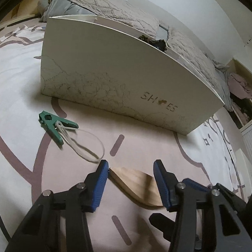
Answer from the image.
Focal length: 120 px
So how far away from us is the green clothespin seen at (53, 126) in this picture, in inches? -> Roughly 4.4 inches.
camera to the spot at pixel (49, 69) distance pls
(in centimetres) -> Roughly 11.5 centimetres.
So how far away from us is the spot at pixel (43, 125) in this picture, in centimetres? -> Roughly 11.5 centimetres.
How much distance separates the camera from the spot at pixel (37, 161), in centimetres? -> Roughly 9.0 centimetres.
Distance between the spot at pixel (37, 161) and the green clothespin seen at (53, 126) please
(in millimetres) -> Roughly 41 millimetres.
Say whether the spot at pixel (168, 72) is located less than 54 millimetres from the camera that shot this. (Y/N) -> N.
